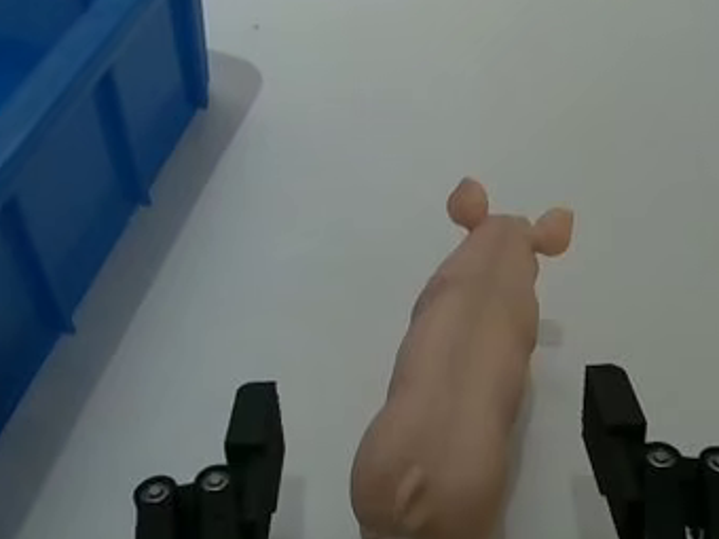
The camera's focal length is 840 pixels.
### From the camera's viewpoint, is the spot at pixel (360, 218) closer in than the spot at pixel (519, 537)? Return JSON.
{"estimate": false}

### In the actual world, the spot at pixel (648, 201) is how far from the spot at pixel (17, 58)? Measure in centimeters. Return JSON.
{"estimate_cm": 22.2}

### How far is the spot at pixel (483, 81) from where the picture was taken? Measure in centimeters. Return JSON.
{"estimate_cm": 30.1}

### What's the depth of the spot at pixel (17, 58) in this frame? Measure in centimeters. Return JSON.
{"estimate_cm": 29.3}

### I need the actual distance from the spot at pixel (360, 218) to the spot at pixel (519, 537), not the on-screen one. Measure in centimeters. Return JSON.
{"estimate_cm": 10.5}

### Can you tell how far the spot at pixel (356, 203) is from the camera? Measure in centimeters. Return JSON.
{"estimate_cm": 26.1}

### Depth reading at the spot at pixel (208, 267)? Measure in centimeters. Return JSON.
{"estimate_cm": 24.4}

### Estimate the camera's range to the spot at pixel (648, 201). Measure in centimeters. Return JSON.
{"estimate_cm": 26.6}

